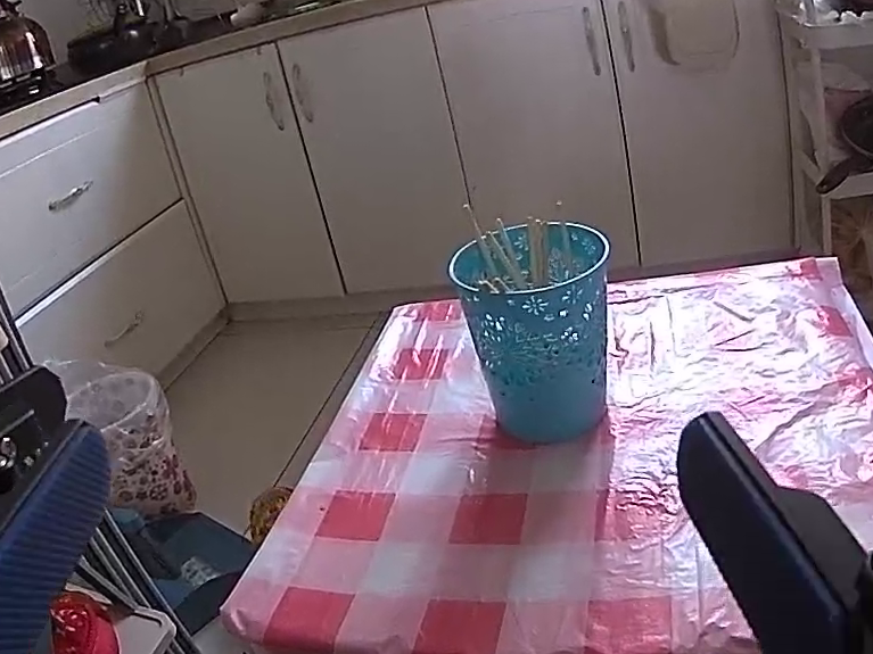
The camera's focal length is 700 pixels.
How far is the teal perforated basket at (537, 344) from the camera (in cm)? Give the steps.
True span ≈ 10.9 cm
Edges: (475, 349), (607, 323)
Span in the image = √((607 − 475)² + (349 − 323)²) = 135 px
Distance = focal length × true span / span in the image = 700 × 10.9 / 135 = 56.5 cm
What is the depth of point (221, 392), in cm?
163.1
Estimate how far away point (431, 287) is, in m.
1.74
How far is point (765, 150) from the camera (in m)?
1.36
